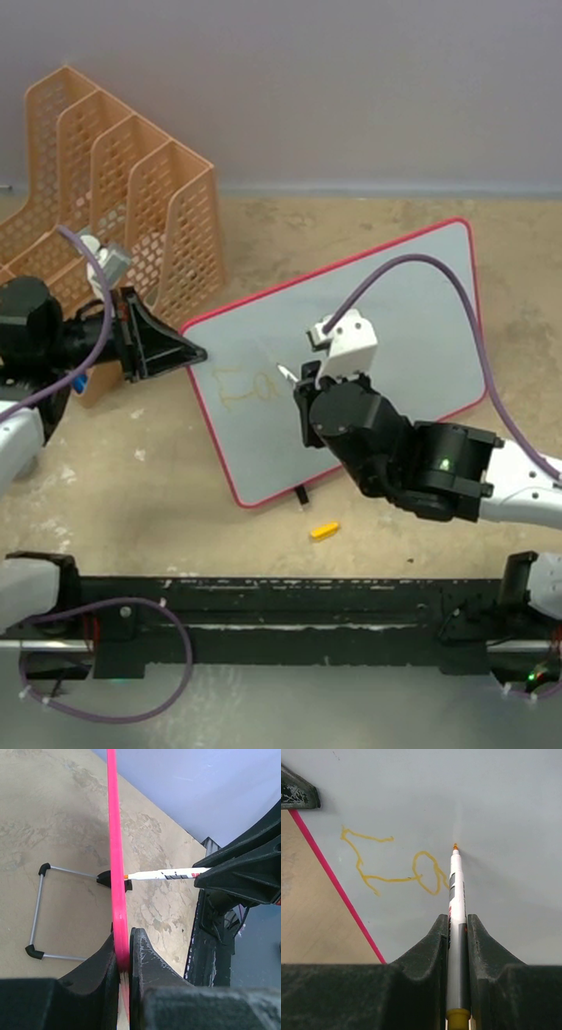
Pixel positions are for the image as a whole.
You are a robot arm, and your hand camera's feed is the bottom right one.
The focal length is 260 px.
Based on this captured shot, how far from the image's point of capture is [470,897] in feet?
0.743

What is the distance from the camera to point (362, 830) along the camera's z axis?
0.199m

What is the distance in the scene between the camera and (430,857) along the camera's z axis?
205 millimetres

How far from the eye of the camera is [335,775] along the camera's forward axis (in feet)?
0.575

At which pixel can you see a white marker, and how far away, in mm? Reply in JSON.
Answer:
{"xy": [457, 901], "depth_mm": 148}

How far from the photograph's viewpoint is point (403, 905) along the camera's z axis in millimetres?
244

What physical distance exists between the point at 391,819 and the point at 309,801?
2.06 inches

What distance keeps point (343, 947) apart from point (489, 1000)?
0.388m

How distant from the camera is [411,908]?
24.6 centimetres

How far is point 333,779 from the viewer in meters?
0.177

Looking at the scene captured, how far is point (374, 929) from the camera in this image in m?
0.271

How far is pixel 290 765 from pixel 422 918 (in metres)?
0.156

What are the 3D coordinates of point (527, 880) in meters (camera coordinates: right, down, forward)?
(0.090, -0.008, 0.207)

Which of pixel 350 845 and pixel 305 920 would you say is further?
pixel 305 920

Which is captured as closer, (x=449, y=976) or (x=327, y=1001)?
(x=327, y=1001)

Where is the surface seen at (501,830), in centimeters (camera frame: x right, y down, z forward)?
(5.9, -4.3, 18.1)

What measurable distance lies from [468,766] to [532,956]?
0.705 ft

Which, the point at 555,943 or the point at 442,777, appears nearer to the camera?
the point at 442,777
